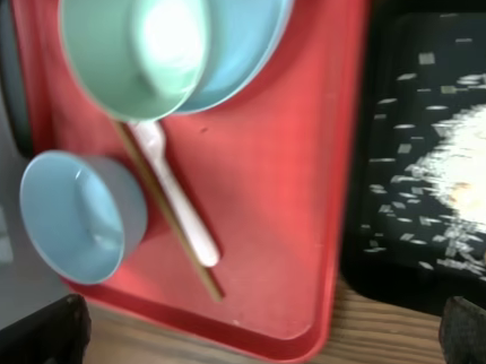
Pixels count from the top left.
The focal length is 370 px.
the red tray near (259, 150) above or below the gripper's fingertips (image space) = above
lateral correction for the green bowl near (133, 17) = left
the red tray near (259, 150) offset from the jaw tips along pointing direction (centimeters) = 19
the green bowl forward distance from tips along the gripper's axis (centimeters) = 24
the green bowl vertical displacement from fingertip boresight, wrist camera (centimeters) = up 7
